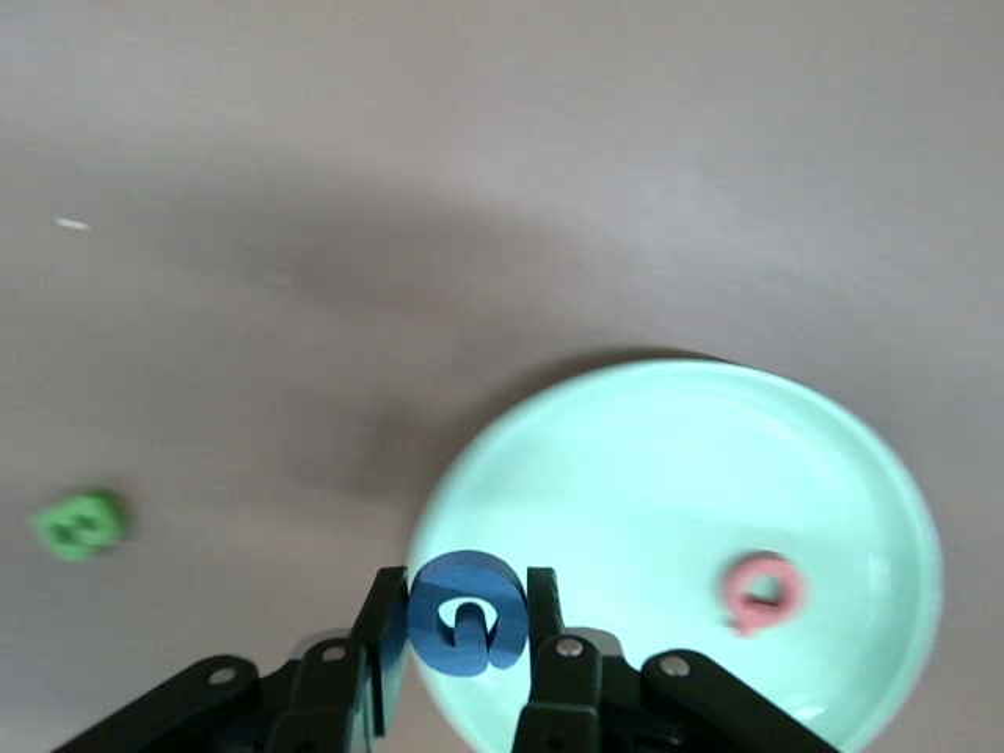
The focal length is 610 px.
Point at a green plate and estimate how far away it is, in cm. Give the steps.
Pixel: (632, 479)
Opposite edges: (490, 428), (936, 620)
Apparent size = √((936 − 490)² + (620 − 428)²) = 486 px
Real size ≈ 18.9 cm
Depth = focal length × real size ÷ apparent size = 610 × 18.9 ÷ 486 = 23.7 cm
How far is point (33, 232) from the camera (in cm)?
23.3
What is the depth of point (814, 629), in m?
0.253
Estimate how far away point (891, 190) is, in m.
0.219
